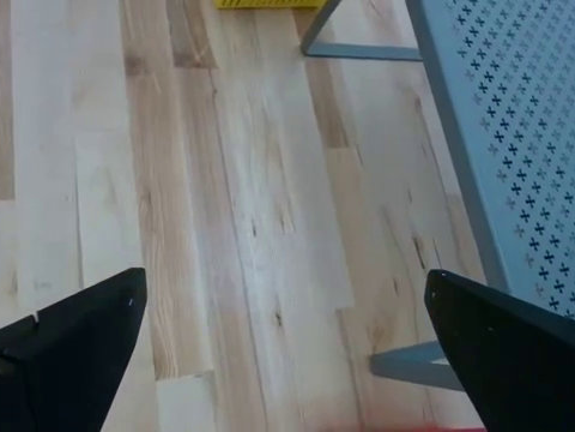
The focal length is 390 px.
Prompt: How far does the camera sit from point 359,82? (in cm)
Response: 41.8 cm

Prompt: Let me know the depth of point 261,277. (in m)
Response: 0.324 m

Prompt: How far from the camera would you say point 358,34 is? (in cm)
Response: 43.4 cm

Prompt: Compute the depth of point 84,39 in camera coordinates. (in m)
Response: 0.320 m

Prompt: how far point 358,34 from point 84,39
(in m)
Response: 0.281 m

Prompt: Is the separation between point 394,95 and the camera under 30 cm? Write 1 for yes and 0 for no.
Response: 0

